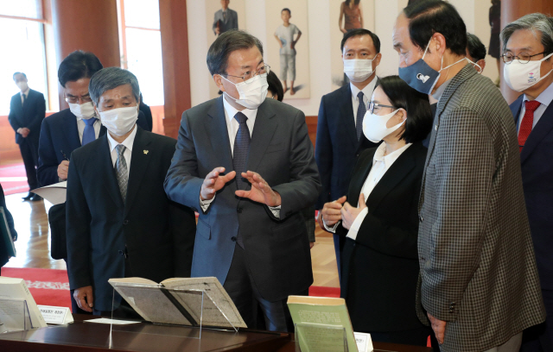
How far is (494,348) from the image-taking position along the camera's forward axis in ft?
5.53

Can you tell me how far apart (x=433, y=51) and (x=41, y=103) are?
9.03m

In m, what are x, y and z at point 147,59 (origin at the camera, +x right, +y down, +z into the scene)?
(-5.11, -4.59, 20.22)

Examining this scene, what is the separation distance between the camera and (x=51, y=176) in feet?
10.5

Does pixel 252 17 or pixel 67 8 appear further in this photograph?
pixel 252 17

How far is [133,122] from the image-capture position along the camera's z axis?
273 centimetres

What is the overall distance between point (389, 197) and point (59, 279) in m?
4.05

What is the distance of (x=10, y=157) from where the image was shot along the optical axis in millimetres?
15664

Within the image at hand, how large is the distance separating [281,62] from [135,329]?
22.0 feet

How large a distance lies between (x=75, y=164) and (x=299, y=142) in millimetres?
1172

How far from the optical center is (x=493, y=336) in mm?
1659

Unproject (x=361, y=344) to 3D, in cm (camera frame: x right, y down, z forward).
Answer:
(27, 54, 163)

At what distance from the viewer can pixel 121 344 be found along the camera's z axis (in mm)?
1582

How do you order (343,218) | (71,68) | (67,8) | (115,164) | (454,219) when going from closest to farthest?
(454,219), (343,218), (115,164), (71,68), (67,8)

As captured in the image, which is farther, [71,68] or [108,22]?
[108,22]

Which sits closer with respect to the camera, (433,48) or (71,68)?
(433,48)

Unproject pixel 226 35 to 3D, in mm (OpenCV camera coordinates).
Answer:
(-234, -660, 2404)

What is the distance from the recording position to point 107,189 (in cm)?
258

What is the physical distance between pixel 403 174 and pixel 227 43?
102cm

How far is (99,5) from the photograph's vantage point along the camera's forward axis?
5680mm

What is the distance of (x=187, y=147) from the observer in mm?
2457

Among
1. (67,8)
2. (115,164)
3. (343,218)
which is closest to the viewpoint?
(343,218)

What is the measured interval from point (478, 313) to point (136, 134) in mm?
1889
